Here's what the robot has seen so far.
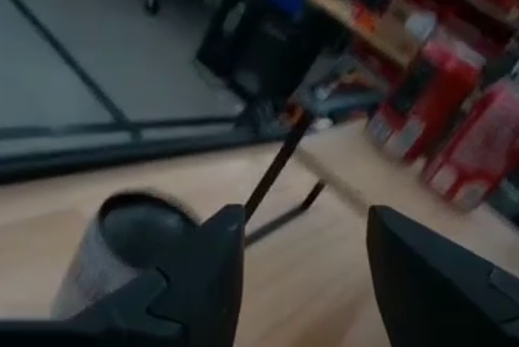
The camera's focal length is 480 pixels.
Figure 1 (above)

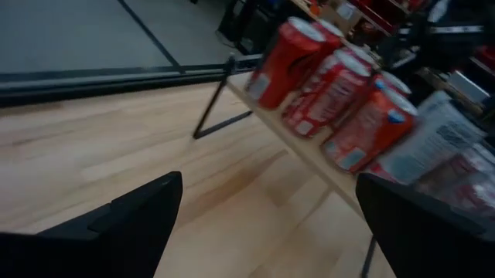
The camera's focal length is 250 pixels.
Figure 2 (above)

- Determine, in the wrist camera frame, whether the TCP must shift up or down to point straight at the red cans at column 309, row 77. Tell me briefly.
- Up.
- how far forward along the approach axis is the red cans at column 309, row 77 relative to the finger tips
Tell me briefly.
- 26.1 centimetres forward.
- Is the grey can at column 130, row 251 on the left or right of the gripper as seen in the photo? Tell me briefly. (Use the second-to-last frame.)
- Left.
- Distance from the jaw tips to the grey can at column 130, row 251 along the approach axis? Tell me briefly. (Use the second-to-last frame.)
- Looks like 7.8 centimetres.
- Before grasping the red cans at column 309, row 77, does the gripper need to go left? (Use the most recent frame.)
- no
